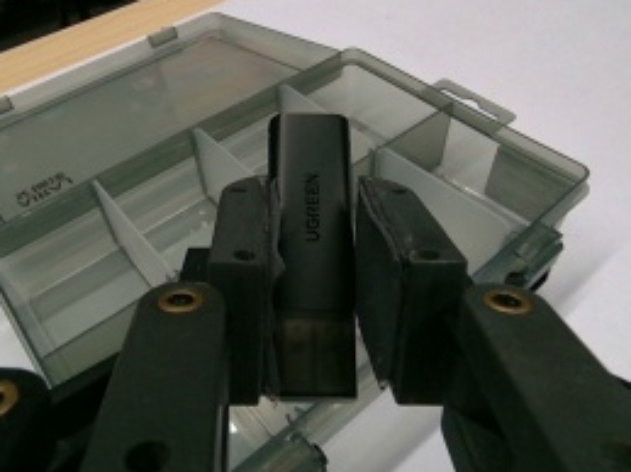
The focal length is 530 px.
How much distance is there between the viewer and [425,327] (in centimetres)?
7.9

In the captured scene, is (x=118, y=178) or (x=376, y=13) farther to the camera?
(x=376, y=13)

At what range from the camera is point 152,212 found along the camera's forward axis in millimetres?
240

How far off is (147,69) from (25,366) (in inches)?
7.88

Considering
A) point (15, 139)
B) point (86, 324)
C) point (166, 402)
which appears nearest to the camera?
point (166, 402)

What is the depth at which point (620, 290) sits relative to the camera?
219 mm

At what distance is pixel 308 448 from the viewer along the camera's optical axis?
5.79 inches

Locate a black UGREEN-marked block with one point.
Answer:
(310, 154)

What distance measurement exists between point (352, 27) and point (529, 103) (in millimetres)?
130

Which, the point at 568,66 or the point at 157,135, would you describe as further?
the point at 568,66

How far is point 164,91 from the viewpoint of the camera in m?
0.306

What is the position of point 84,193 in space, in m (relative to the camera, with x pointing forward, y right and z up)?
(0.205, -0.093, 0.017)

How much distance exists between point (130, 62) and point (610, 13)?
12.73 inches

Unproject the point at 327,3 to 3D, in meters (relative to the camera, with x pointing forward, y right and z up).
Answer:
(0.384, 0.008, 0.171)

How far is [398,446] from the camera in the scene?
17.8 cm

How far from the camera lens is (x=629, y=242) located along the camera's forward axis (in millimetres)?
236

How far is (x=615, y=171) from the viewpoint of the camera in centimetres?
26.4

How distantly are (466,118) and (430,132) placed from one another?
1.8 centimetres
